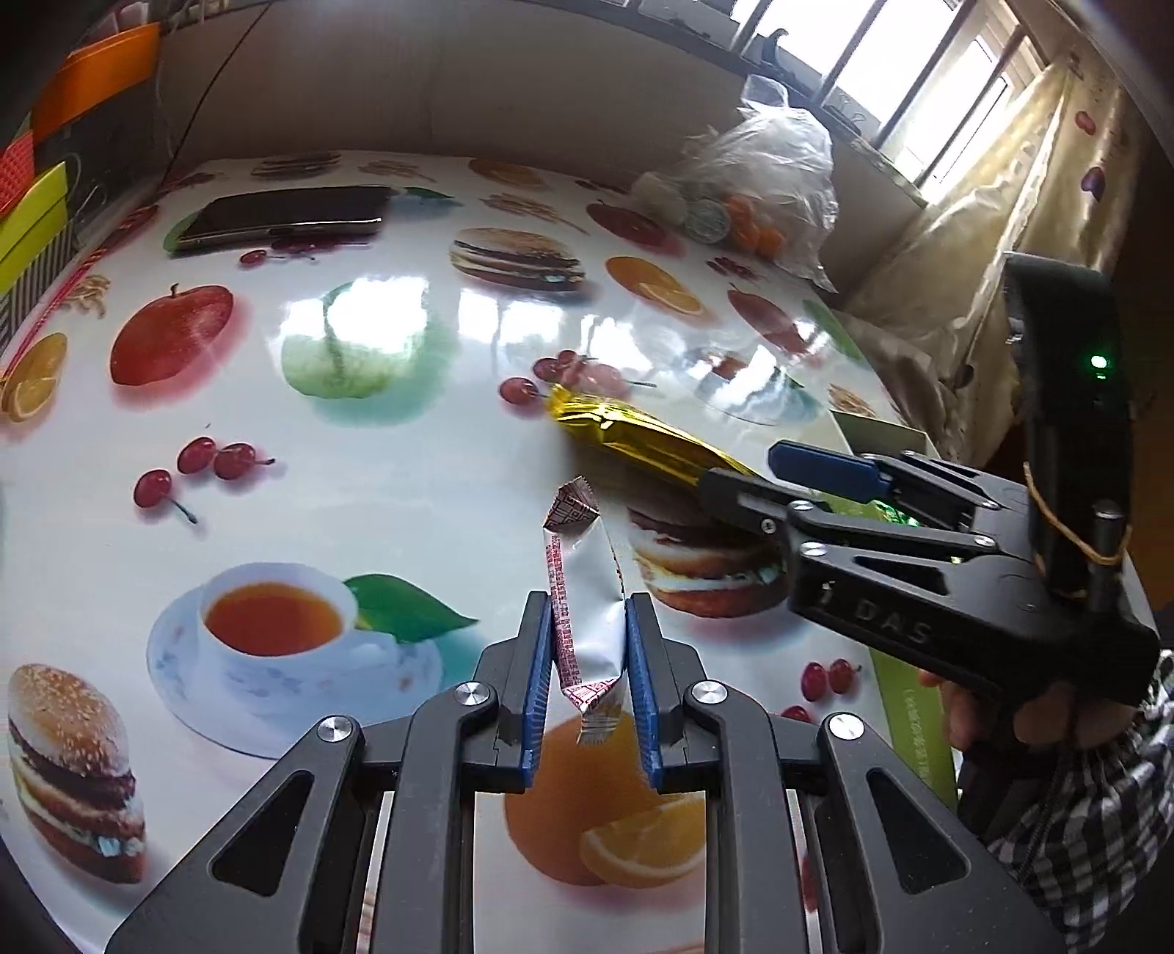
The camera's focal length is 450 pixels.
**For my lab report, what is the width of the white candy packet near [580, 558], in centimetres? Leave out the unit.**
1.8

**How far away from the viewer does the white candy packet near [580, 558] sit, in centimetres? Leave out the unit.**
12.1

